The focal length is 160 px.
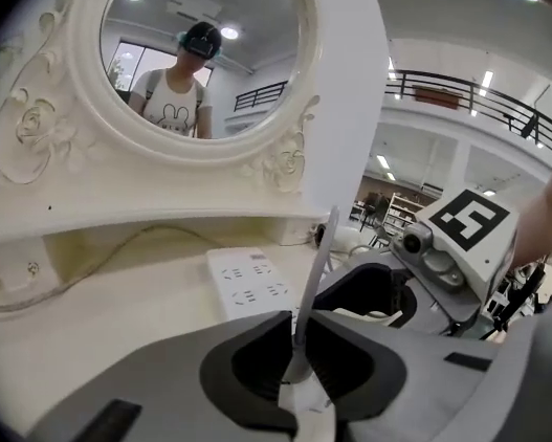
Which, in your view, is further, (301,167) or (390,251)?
(301,167)

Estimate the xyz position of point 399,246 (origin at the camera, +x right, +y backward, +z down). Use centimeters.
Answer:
(12.0, -12.5, 2.4)

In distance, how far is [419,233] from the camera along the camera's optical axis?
101 mm

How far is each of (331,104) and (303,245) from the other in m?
0.50

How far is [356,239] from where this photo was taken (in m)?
0.39

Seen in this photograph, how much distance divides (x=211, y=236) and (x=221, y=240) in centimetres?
2.6

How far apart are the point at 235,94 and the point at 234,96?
8.5 cm

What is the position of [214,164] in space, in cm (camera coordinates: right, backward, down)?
(-12.2, -29.8, -11.0)

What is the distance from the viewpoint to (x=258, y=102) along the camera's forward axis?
4084mm

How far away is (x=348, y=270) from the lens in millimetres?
148

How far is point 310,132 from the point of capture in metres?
0.45

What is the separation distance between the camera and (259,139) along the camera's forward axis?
0.34m

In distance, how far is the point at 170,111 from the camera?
65.6cm

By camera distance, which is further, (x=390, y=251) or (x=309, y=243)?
(x=309, y=243)

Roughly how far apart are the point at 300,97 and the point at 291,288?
1.519 feet

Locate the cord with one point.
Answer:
[318, 259]

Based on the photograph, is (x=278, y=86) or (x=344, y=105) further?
(x=278, y=86)

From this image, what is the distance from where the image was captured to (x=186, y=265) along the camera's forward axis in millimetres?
230
